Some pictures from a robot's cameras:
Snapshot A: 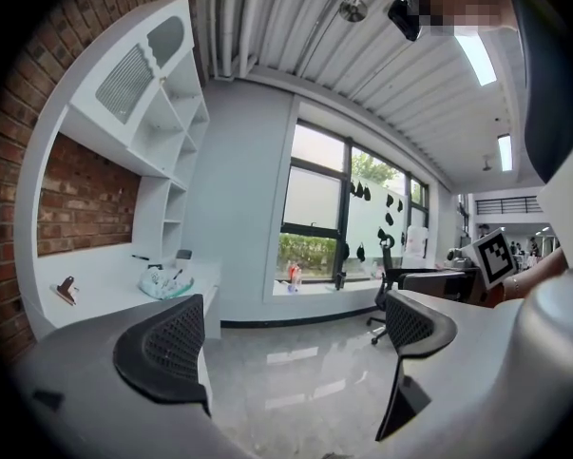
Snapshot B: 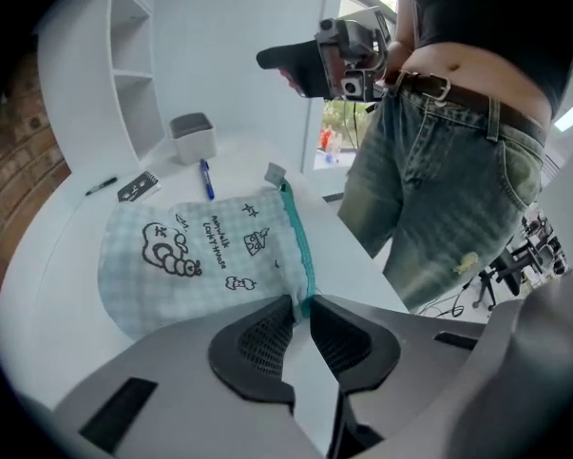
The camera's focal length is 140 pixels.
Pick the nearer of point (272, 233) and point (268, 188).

point (272, 233)

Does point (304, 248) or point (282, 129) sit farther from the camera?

point (282, 129)

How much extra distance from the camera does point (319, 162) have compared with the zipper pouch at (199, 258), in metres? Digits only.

0.98

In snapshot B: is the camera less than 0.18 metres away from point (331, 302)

yes

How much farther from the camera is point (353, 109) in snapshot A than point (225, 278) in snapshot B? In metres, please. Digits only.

1.33

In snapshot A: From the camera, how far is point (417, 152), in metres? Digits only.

1.87

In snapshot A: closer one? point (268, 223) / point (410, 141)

point (268, 223)

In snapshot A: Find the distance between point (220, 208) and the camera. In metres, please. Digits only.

1.21

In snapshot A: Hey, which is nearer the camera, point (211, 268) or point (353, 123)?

point (211, 268)

